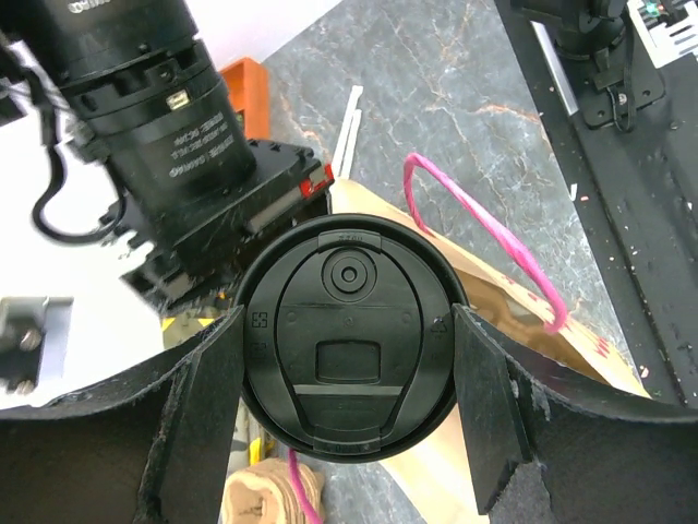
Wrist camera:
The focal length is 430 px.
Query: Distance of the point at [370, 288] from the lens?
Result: It's about 144 mm away.
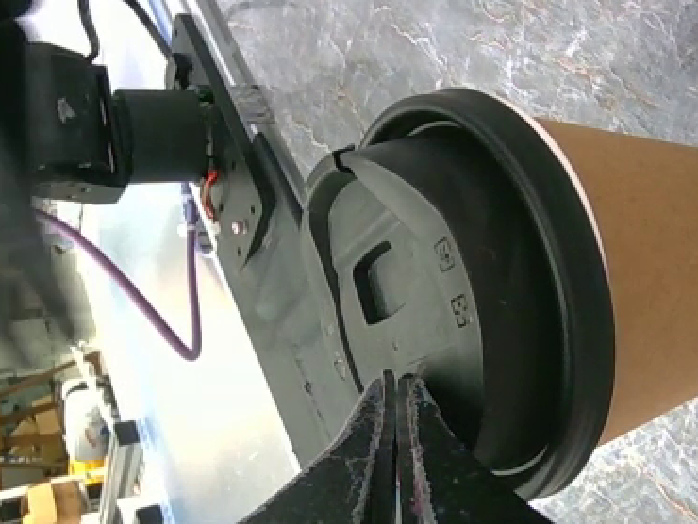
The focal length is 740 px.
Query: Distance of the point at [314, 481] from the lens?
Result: It's about 93 mm away.
